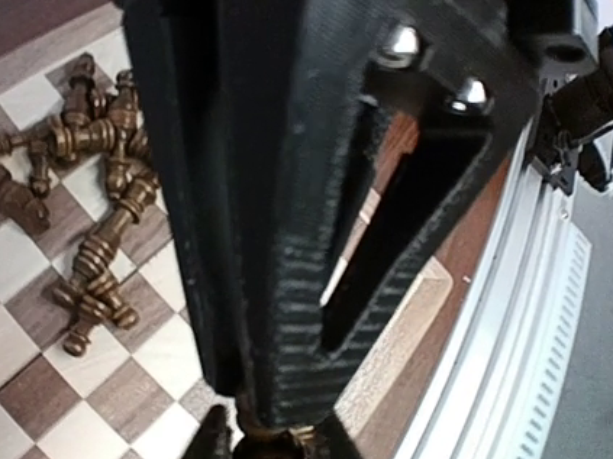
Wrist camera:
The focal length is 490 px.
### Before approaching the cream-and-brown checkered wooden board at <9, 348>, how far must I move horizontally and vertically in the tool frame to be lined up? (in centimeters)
It's 11.7 centimeters to the left and 6.1 centimeters down.

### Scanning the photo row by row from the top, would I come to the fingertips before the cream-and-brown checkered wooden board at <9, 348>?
No.

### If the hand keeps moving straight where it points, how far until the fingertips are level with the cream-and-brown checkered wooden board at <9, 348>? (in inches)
Around 2.9 inches forward.

